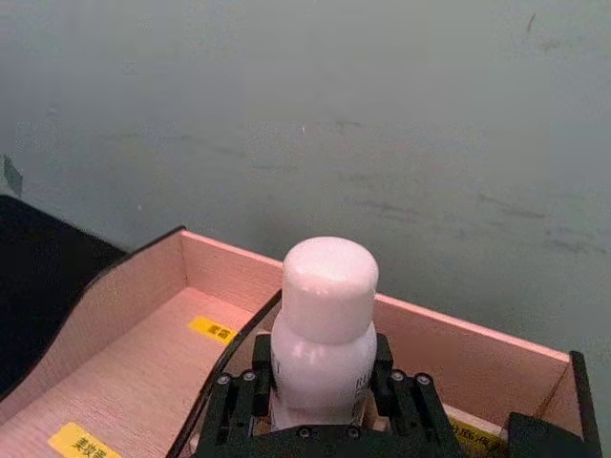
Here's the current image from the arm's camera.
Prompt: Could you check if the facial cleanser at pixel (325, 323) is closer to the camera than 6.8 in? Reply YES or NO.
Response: YES

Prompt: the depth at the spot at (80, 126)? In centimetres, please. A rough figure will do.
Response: 46 cm

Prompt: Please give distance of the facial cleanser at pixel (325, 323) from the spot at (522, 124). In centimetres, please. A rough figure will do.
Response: 18 cm

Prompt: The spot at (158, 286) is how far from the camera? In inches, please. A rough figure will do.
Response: 11 in

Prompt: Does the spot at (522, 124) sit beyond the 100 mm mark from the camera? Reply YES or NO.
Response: YES

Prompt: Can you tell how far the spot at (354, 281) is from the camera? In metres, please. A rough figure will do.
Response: 0.12 m

